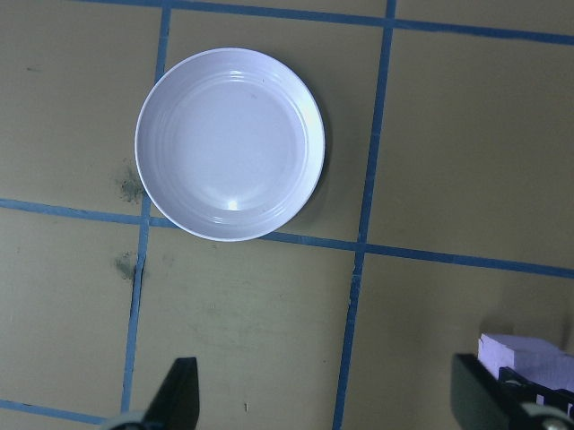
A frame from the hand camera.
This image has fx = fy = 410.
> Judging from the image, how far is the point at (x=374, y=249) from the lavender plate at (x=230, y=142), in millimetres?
Approx. 192 mm
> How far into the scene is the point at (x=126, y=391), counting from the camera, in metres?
Approx. 0.471 m
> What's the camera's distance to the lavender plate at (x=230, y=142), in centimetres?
Approx. 44.7 cm
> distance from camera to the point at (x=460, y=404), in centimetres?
Approx. 13.7 cm
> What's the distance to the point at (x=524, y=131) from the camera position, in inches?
Approx. 16.8 in
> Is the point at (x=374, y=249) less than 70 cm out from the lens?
Yes
